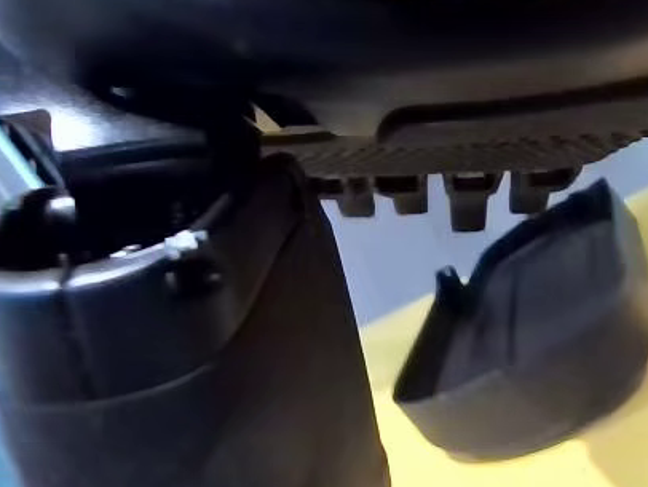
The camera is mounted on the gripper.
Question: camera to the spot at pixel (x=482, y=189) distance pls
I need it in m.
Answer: 0.114

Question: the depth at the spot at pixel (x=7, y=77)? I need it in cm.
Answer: 6.8

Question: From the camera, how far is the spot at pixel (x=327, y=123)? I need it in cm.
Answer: 6.7

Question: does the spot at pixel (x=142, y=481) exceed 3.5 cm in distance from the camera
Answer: yep

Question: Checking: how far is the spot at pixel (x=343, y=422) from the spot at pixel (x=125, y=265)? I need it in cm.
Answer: 3.6

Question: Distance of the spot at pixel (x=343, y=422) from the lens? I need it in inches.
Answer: 2.6

